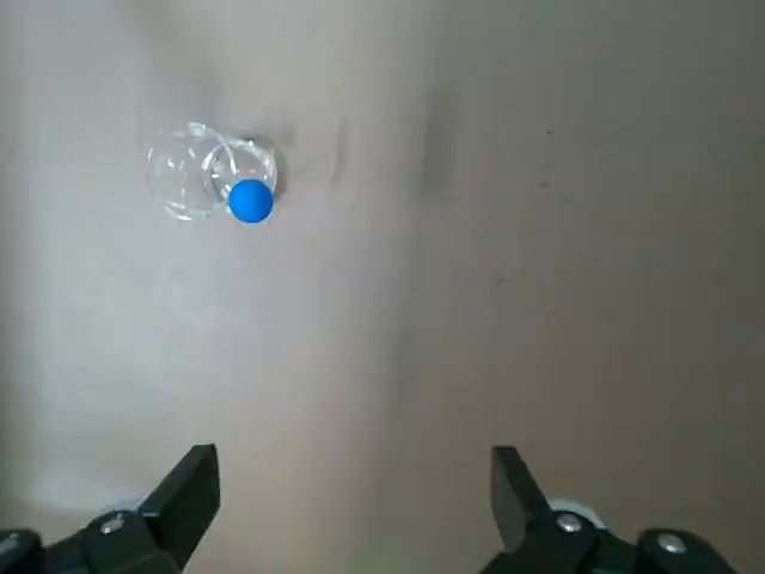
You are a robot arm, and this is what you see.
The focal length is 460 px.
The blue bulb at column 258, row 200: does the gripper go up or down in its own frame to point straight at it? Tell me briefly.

You'd move up.

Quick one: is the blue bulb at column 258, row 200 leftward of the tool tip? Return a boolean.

True

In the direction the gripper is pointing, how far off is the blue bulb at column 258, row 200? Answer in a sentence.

Only counting the approach direction, the blue bulb at column 258, row 200 is forward of the fingertip plane by 28.2 cm.

